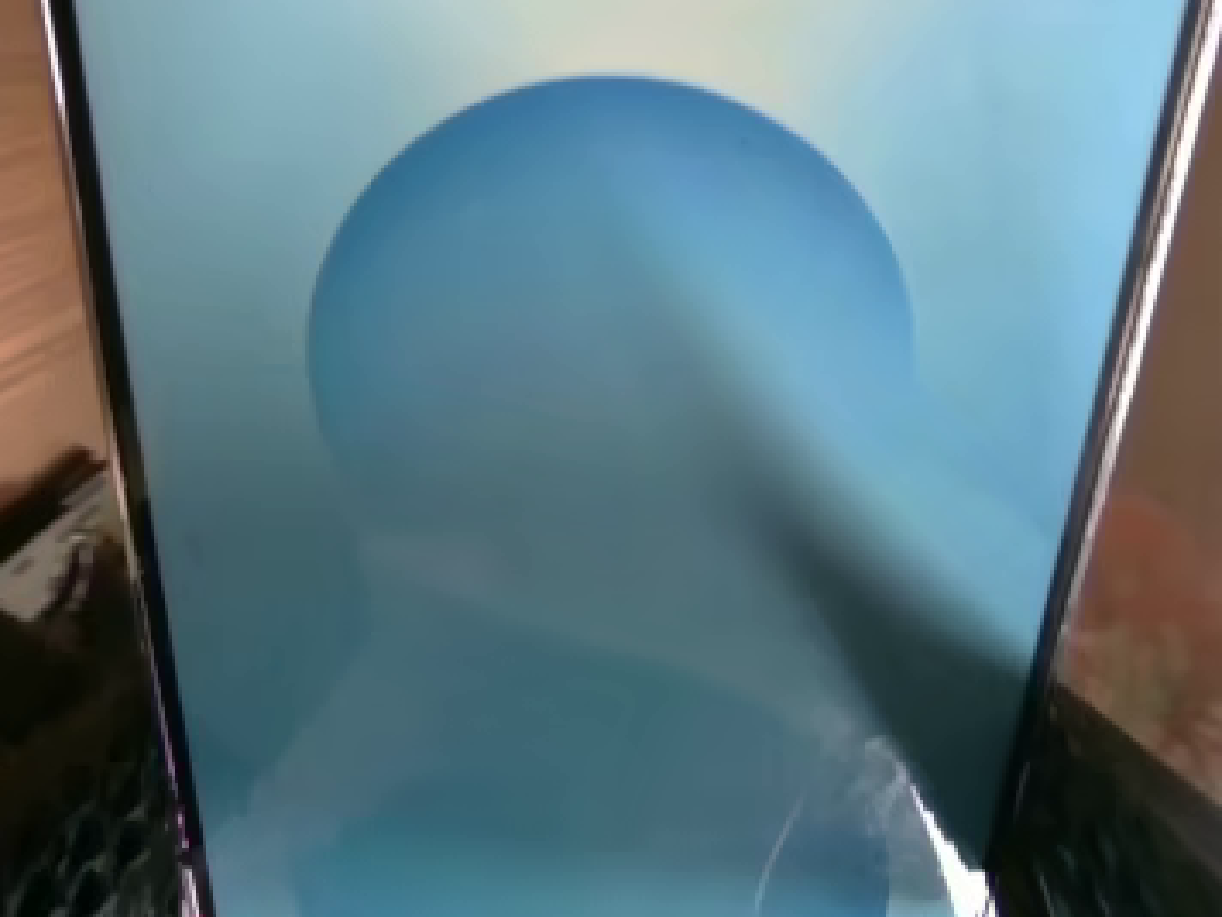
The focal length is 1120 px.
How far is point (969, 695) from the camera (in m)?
0.084
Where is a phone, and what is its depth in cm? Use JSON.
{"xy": [633, 42], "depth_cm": 6.7}
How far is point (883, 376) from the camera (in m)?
0.075
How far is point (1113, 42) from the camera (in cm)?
6.6
